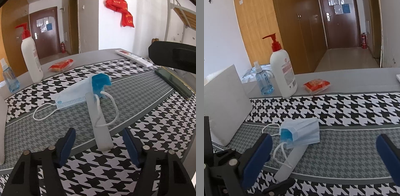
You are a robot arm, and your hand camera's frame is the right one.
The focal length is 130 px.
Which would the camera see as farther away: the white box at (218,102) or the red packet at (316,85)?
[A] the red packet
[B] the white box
[A]
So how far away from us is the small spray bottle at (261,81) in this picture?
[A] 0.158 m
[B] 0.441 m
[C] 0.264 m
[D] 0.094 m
[B]
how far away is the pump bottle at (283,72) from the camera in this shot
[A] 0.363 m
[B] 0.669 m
[A]
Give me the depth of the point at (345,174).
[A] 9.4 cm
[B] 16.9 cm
[B]
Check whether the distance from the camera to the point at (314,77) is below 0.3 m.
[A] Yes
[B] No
[B]
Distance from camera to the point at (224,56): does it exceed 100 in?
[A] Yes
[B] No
[B]
